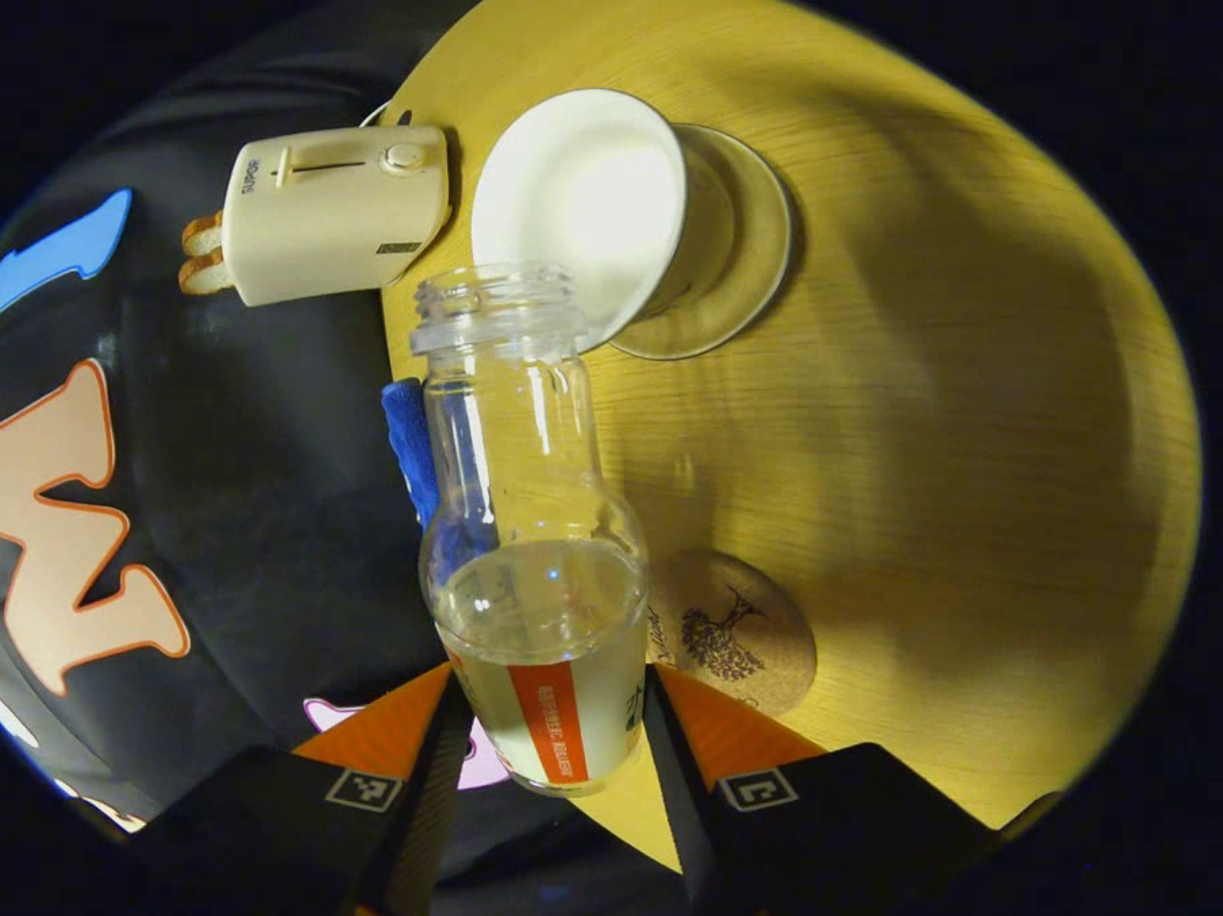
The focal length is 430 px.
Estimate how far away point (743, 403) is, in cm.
13.3
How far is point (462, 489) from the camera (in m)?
0.086
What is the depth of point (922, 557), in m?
0.093
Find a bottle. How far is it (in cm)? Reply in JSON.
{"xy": [533, 542], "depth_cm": 8.7}
